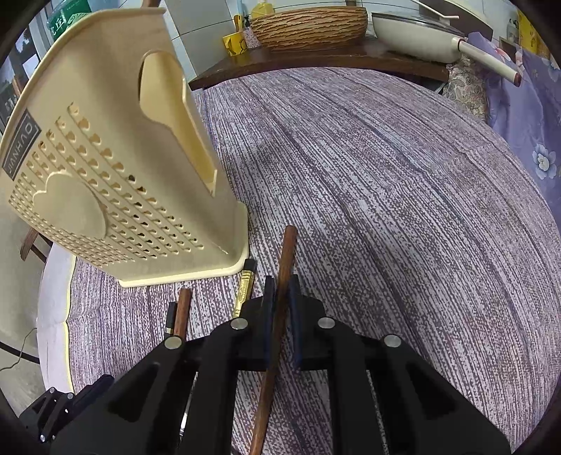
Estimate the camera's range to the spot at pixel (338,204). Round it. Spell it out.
Fifteen centimetres.
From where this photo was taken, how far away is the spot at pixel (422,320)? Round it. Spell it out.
Ten centimetres.
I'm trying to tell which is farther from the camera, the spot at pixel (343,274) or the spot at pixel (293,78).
The spot at pixel (293,78).
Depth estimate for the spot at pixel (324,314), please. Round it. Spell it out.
Nine centimetres.
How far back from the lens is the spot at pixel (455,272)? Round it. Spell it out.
Ten centimetres.
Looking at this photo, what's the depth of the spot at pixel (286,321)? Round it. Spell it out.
Twelve centimetres.
